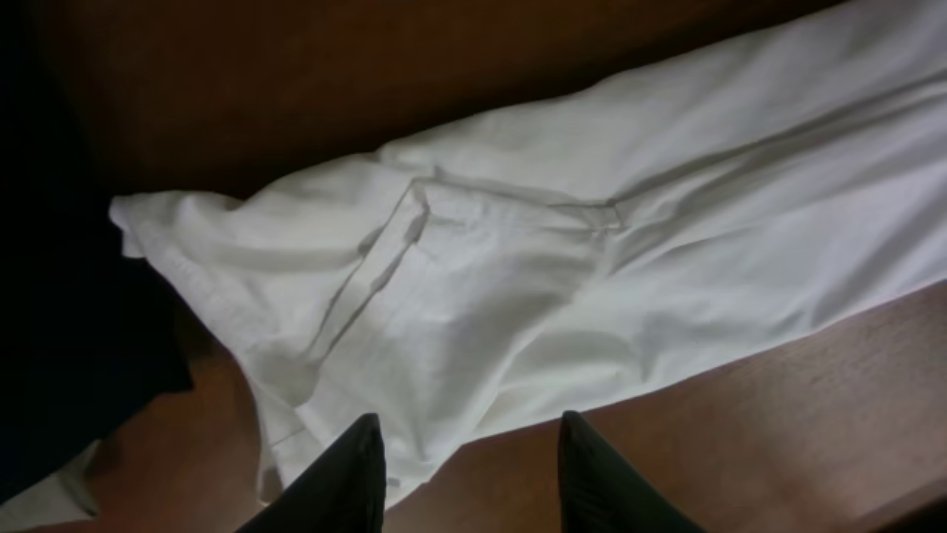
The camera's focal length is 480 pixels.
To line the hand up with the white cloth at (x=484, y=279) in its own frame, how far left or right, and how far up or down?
right 0.6 cm, down 4.8 cm
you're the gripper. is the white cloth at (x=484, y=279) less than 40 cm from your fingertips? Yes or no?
yes
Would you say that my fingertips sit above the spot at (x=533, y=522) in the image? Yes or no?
yes
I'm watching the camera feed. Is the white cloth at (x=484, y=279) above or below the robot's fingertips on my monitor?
above
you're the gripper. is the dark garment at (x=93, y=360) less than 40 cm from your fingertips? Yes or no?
yes
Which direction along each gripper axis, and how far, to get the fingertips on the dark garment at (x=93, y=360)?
left 16.9 cm, down 5.8 cm, forward 10.0 cm
